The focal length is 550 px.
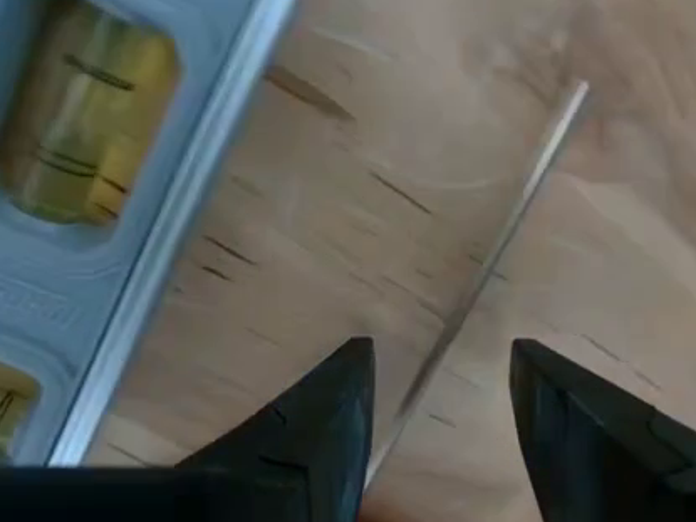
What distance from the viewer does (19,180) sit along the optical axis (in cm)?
7.9

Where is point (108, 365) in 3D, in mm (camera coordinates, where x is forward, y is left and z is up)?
(87, 37, -16)

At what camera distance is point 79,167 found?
80mm

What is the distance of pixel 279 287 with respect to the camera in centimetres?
10.2

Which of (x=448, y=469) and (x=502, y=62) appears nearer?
(x=502, y=62)

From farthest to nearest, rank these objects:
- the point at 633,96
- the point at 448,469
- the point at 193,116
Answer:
the point at 448,469 → the point at 633,96 → the point at 193,116

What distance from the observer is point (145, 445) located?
109mm

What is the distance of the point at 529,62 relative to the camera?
93 millimetres

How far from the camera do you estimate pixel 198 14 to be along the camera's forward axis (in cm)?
7.3

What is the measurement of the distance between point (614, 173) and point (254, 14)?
0.072 meters

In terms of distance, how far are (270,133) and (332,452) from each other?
0.053 metres

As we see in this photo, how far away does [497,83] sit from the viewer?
0.308 feet

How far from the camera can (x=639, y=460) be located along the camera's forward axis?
57mm

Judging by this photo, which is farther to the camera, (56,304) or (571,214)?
(571,214)

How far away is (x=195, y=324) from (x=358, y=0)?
63 millimetres

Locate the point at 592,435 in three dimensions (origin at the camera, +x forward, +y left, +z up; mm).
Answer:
(68, -32, -23)

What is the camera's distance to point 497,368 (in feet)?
0.369

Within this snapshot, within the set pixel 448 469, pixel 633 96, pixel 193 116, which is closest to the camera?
pixel 193 116

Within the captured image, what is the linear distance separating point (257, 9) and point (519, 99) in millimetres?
48

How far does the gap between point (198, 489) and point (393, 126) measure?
0.073 m

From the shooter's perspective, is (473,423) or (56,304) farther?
(473,423)

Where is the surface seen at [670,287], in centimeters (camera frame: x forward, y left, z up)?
(11.1, -7.0, -0.6)
